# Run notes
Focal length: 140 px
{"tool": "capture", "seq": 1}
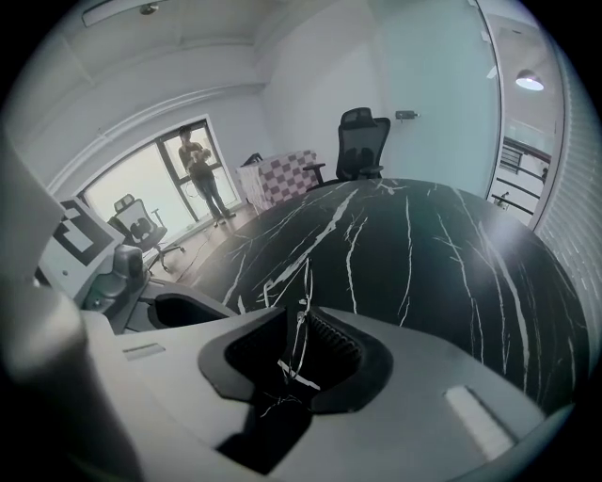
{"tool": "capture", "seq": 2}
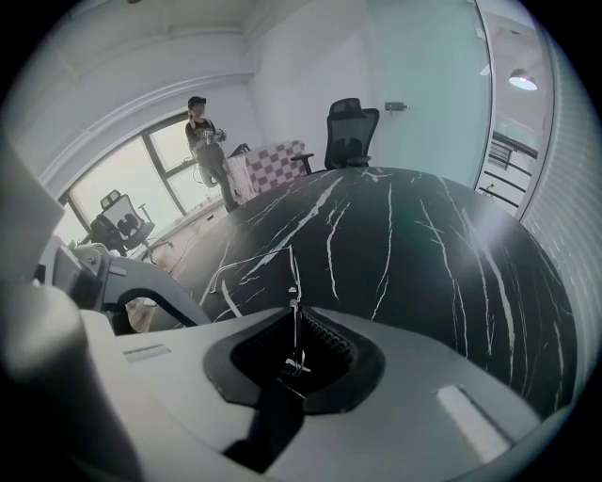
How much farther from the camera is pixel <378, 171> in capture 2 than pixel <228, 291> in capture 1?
0.190 metres.
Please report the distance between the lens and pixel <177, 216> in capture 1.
2.114 metres.
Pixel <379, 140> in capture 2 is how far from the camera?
1.168 metres.
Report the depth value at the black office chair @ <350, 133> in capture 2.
1.059 metres.
